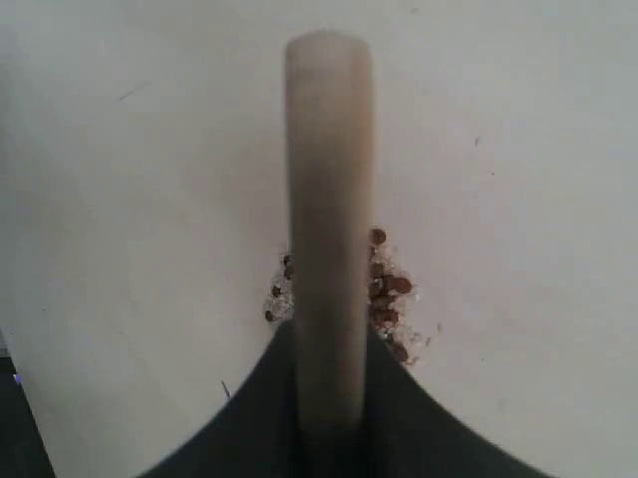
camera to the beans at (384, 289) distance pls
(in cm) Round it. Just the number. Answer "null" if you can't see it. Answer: 24
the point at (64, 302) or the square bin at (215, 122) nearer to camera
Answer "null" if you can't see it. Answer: null
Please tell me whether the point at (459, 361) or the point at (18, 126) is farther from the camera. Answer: point at (18, 126)
